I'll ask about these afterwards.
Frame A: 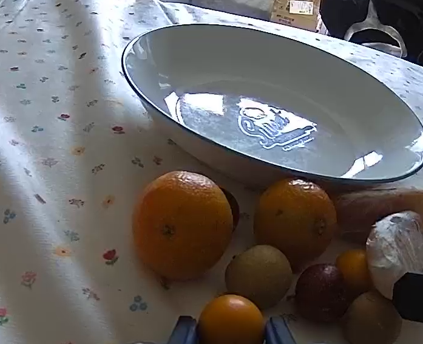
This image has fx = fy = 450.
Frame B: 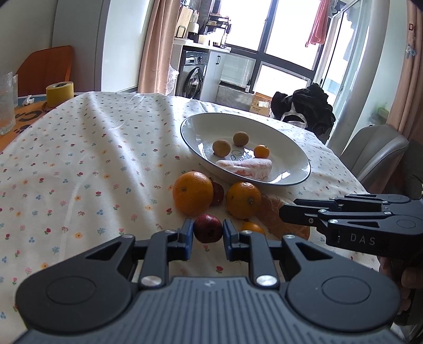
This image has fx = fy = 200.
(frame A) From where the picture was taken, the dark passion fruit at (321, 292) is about 177 mm away.
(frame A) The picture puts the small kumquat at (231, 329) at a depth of 141 mm.
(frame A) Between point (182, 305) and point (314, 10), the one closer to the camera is point (182, 305).
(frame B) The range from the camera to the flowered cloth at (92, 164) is 226 mm.
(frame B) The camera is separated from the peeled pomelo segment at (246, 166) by 253 mm.
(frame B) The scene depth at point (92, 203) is 180 mm.
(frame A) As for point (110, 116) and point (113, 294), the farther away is point (110, 116).
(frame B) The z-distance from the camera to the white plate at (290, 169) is 291 mm.
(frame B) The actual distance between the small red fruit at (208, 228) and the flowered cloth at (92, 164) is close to 184 mm.
